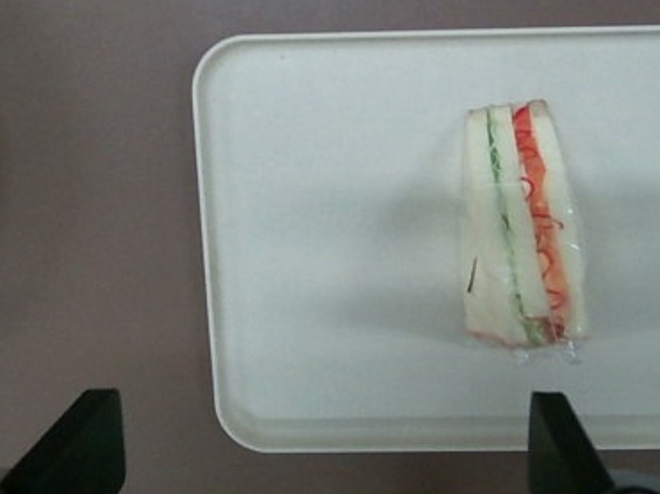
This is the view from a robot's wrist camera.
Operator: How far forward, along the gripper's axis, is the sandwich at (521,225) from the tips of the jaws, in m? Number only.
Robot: 0.200
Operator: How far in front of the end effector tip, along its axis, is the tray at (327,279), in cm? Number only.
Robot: 26.9
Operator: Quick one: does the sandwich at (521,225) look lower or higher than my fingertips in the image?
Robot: higher
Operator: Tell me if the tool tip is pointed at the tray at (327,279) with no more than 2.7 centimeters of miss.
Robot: no
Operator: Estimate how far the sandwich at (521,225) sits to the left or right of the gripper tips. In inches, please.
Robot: right 3.4
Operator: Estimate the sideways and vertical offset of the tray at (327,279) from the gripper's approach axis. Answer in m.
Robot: left 0.021, down 0.056
